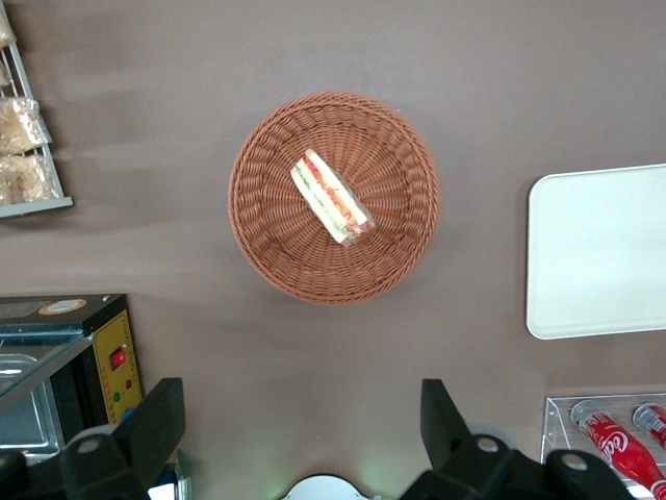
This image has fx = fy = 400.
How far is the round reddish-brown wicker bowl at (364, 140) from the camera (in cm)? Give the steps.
Physical span ≈ 29.2 cm
Edges: (334, 92), (334, 303)
Span in the image = 303 - 92 = 211 px
Depth = focal length × physical span / span in the image = 400 × 29.2 / 211 = 55.4 cm
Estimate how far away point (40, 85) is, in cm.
58.0
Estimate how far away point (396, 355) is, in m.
0.675
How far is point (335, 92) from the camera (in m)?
0.522
